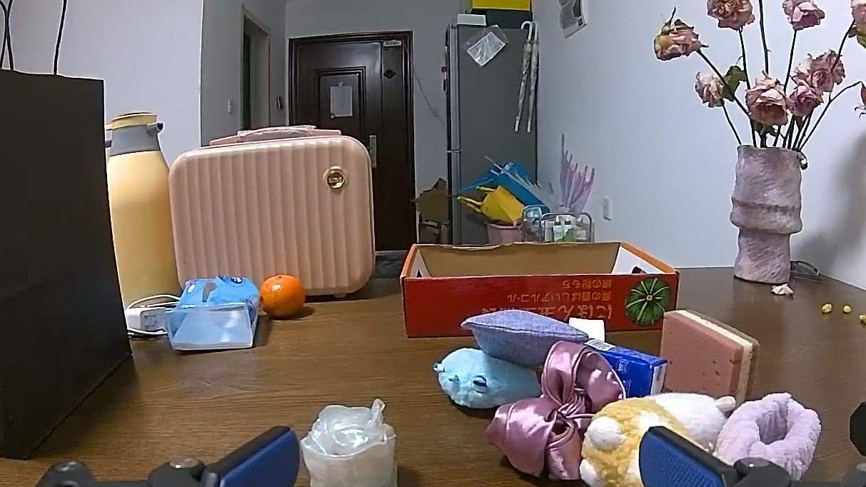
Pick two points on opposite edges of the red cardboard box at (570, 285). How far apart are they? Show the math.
Actual size ≈ 32.5 cm
Opposite edges: (403, 291), (677, 282)
Size in pixels = √((677 - 403)² + (291 - 282)²) = 274 px
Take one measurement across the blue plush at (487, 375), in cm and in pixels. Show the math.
Actual size ≈ 4.4 cm
Opposite edges: (487, 354), (487, 408)
Size in pixels = 408 - 354 = 54 px
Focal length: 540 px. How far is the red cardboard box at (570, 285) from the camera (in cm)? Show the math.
Distance = focal length · actual size / size in pixels = 540 · 32.5 / 274 = 64.1 cm
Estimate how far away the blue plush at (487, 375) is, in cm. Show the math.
Distance = focal length · actual size / size in pixels = 540 · 4.4 / 54 = 44.0 cm
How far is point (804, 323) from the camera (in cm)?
63.9
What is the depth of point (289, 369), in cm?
52.2
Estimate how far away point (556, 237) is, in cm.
226.3
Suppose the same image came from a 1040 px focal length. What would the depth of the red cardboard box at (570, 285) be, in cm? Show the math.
Distance = focal length · actual size / size in pixels = 1040 · 32.5 / 274 = 123.4 cm
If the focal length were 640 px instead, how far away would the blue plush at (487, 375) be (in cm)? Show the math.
Distance = focal length · actual size / size in pixels = 640 · 4.4 / 54 = 52.1 cm
